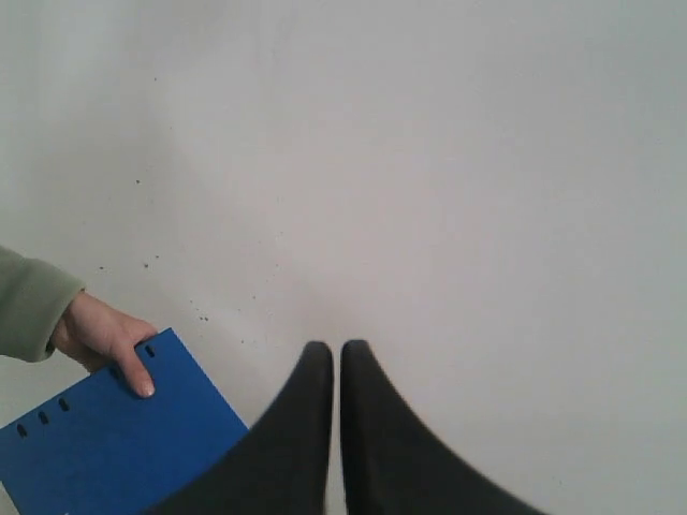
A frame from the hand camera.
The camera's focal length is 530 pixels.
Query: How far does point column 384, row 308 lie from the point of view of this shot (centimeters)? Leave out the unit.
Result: 72.8
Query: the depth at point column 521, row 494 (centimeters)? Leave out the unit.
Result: 67.5
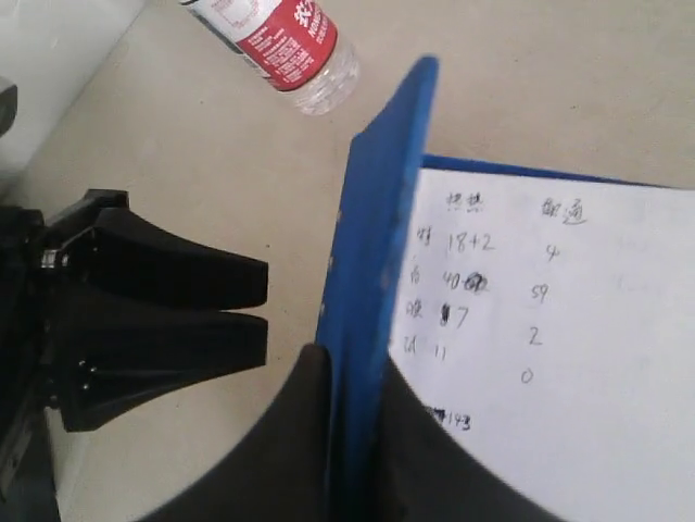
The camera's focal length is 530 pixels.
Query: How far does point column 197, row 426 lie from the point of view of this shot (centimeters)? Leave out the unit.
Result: 35.3
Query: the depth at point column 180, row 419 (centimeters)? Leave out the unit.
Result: 36.5
